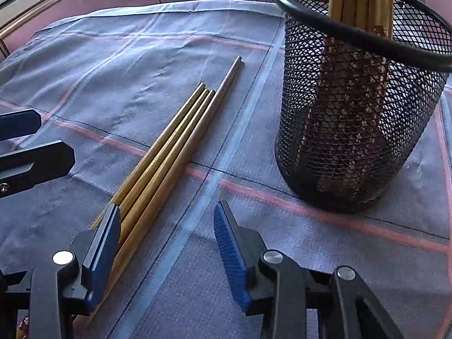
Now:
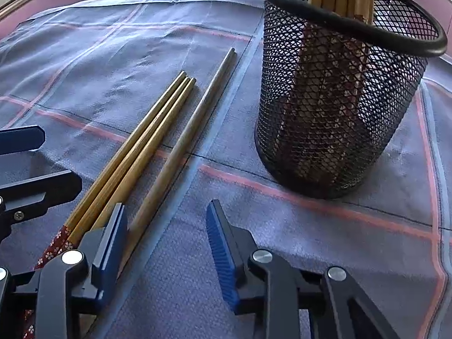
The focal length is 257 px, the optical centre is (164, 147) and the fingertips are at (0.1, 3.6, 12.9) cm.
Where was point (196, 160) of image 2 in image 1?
[216, 174]
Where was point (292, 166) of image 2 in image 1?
[313, 182]
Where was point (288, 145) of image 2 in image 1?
[309, 161]
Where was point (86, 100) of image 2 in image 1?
[104, 112]
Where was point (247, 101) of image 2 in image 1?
[266, 114]
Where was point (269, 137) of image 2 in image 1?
[290, 152]
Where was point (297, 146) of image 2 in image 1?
[318, 162]
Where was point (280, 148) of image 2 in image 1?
[301, 163]
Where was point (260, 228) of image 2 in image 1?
[279, 245]
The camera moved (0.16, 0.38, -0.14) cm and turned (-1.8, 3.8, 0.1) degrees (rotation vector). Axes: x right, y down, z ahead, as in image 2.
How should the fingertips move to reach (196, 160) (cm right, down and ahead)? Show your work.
Same point in image 1: (216, 174)
Lens distortion: small
Without the rotation = (216, 174) rotated by (1.8, -3.8, -0.1) degrees = (198, 166)
Shift in y = 166 - 160 = 6 px, too small to triangulate
Estimated depth ≈ 15.1 cm
Right of the camera = (x - centre x) · depth / focal length = (196 - 164) · 15.1 / 257 = 1.9 cm
Down from the camera = (y - centre y) · depth / focal length = (160 - 147) · 15.1 / 257 = 0.8 cm
Offset = (right, down, depth) - fingertips = (1.9, 0.8, 15.1) - (0.1, 3.6, 12.9) = (1.8, -2.8, 2.2) cm
Between the fingers? no
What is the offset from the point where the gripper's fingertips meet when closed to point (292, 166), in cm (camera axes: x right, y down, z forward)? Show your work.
Same point in image 1: (313, 182)
Lens distortion: too large to triangulate
Estimated depth ≈ 12.0 cm
Right of the camera ≈ 6.6 cm
Down from the camera ≈ 1.0 cm
Offset = (right, down, depth) - fingertips = (6.6, 1.0, 12.0) - (0.1, 3.6, 12.9) = (6.5, -2.6, -0.9) cm
Between the fingers? no
